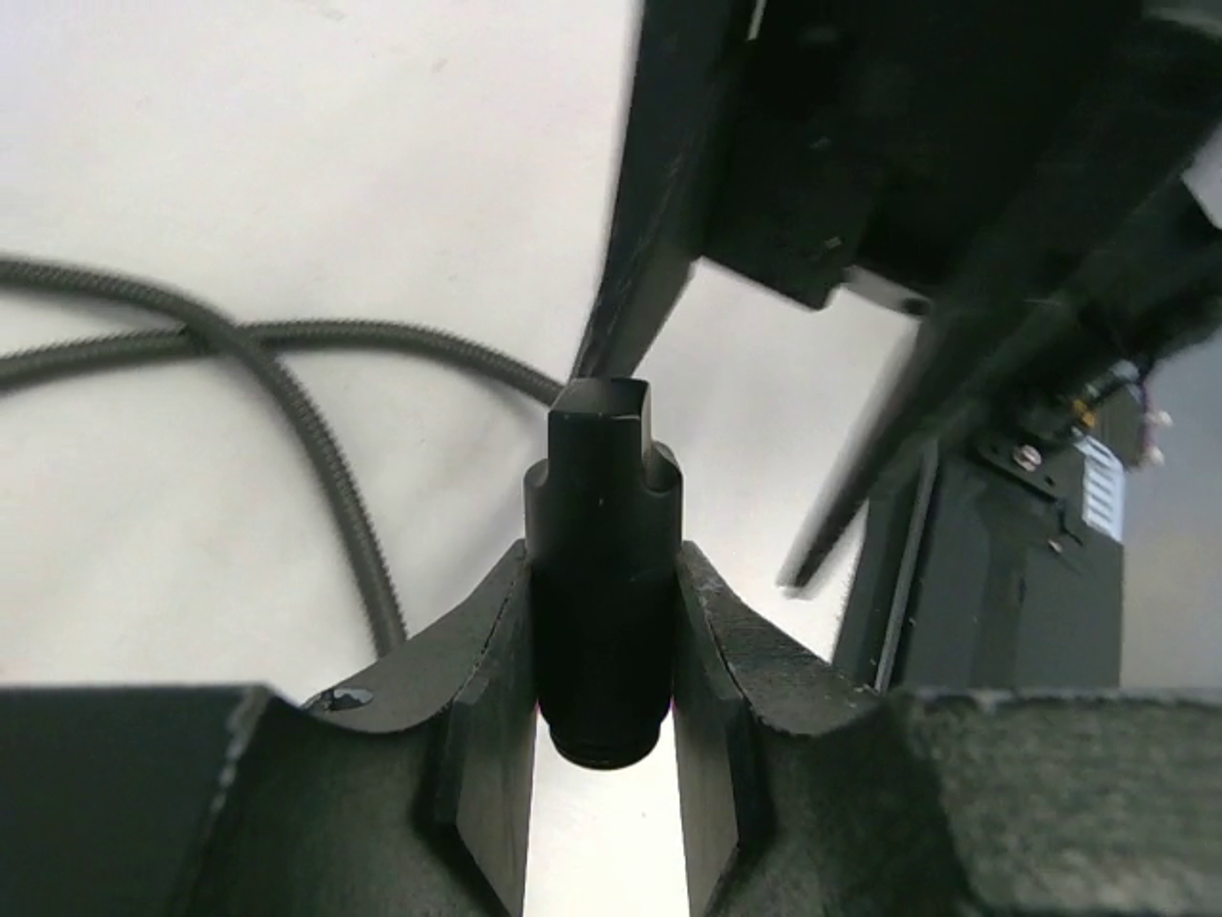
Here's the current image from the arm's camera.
The black cylindrical end fitting measures 21mm across.
The real-world length of the black cylindrical end fitting comes to approximately 61mm.
The estimated distance from the black cylindrical end fitting at pixel (606,495) to the dark grey hose at pixel (287,392) is 260mm.
The dark grey hose is at a depth of 321mm.
